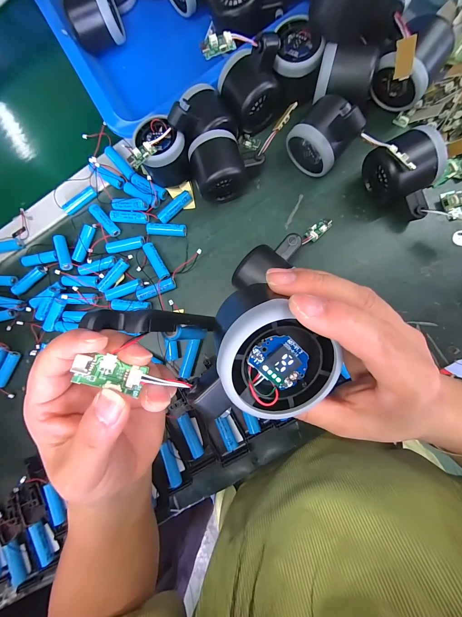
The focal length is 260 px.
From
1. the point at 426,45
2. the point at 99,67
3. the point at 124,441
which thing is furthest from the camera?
the point at 99,67

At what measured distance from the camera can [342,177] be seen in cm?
30.8

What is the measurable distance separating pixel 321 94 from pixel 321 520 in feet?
1.29

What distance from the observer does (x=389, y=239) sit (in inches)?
11.59

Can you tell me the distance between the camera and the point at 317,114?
0.27 m

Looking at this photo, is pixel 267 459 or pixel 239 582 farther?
pixel 267 459

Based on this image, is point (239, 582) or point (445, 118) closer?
point (239, 582)

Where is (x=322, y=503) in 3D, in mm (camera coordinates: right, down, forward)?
(71, 149, 199)

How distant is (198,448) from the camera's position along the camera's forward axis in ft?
0.98

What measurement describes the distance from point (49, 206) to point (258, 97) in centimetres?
30.5

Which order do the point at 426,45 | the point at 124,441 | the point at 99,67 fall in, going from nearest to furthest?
the point at 124,441
the point at 426,45
the point at 99,67

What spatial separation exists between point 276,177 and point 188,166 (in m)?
0.11

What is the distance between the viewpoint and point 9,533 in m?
0.34

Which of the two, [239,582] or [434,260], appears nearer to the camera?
[239,582]

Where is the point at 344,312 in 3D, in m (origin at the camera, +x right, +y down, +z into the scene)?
(0.044, 0.002, 0.100)

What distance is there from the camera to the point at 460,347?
275 millimetres

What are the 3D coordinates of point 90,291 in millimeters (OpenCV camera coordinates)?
(-182, -23, 335)

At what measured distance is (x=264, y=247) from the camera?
271mm

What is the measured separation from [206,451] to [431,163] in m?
0.38

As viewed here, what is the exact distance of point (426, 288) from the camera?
0.28 m

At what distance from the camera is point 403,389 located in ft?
0.37

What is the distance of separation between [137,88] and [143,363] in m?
0.41

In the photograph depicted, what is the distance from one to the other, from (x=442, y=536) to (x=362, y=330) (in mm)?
159
